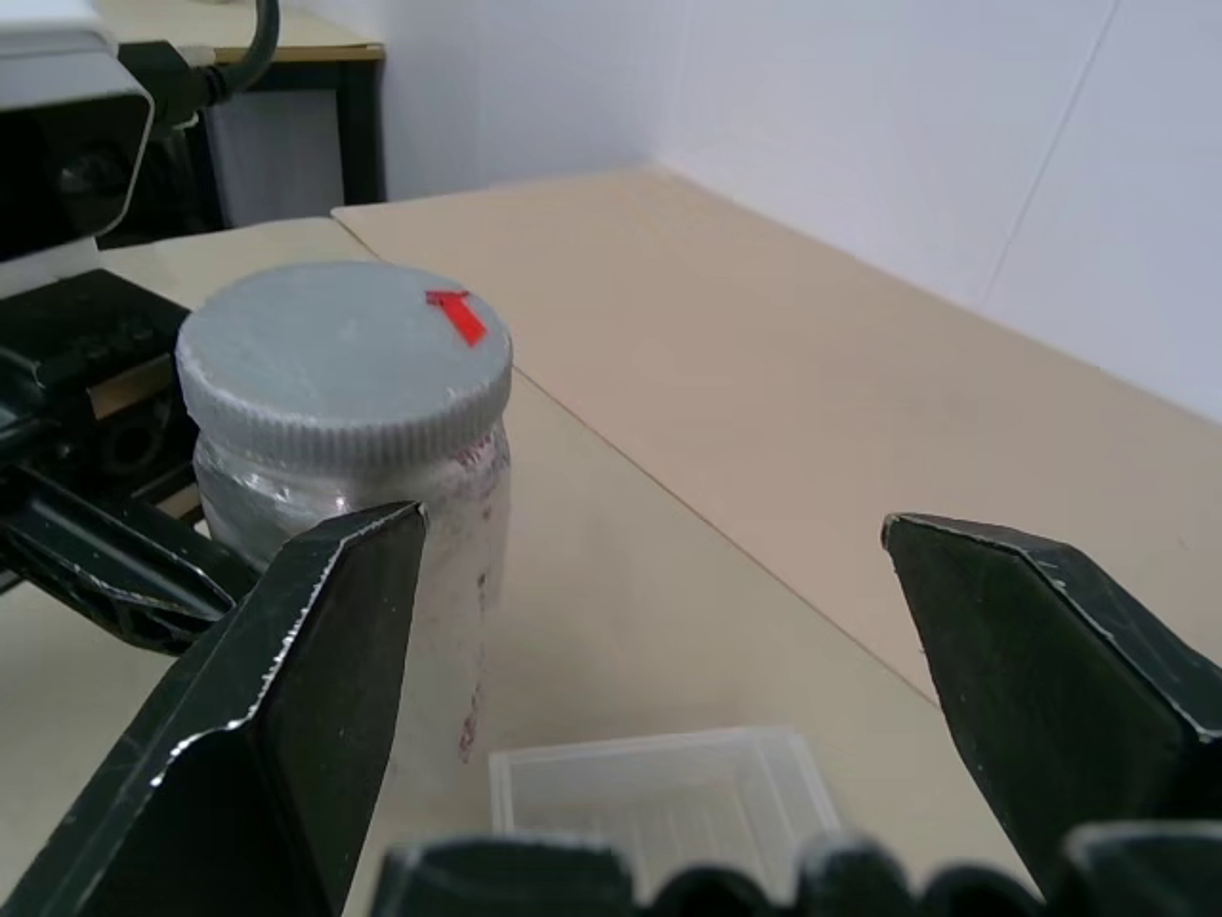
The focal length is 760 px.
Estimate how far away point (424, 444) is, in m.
0.109
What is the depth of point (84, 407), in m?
0.127
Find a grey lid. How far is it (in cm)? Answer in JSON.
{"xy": [316, 367], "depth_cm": 11.2}
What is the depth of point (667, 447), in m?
0.418
